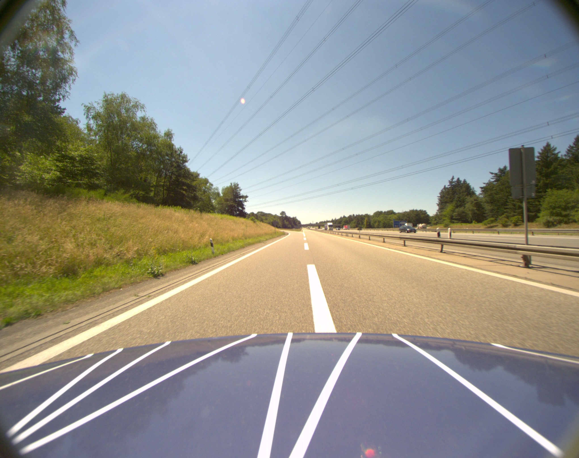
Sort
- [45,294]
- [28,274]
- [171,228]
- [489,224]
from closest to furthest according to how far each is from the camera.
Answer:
[45,294] < [28,274] < [171,228] < [489,224]

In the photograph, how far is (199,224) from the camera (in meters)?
19.3

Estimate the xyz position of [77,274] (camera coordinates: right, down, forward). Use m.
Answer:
(-6.42, 1.30, 6.13)

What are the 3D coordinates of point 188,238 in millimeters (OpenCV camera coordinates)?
(-6304, 467, 12530)

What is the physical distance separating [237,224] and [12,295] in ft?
88.9

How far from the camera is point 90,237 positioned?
7821 mm

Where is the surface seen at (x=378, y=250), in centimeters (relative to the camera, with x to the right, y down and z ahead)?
(577, 126, 1341)

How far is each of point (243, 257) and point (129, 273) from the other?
234 inches

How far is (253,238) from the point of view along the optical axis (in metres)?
27.6

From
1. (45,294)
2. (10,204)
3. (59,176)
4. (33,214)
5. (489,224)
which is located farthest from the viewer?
(489,224)

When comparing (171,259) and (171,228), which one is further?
(171,228)

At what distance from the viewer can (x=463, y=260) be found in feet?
29.2

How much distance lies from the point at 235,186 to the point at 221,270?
47.3 meters

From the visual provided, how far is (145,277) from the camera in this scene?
652 cm

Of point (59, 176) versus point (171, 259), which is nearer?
point (171, 259)

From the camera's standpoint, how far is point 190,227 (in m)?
15.6

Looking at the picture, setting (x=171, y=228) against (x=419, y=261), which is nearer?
(x=419, y=261)

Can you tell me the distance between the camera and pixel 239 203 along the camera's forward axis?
173ft

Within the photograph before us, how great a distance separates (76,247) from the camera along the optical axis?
23.5ft

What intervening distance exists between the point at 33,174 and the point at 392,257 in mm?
28688

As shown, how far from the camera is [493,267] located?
7.34 metres

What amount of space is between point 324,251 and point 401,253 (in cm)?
453

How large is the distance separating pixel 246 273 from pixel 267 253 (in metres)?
5.96
